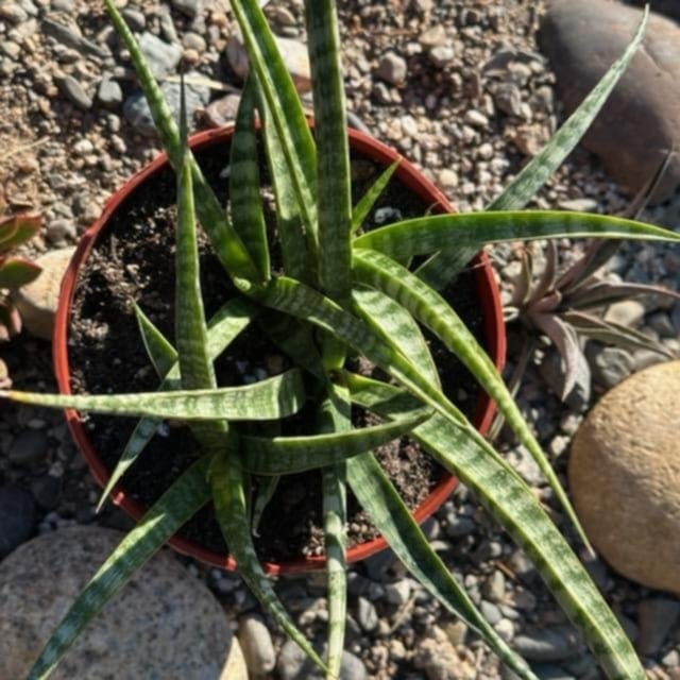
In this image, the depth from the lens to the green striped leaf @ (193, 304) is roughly 49.4 cm.
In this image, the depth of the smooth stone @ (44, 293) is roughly 62.1 cm.
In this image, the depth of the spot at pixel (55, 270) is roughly 62.6 cm.
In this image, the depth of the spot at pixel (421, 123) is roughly 70.0 cm.
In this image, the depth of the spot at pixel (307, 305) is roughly 53.6 cm.
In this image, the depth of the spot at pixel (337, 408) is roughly 55.6 cm.
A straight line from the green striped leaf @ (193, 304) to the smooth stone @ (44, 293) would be 14.5 cm long.
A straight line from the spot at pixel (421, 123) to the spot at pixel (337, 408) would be 18.9 cm long.
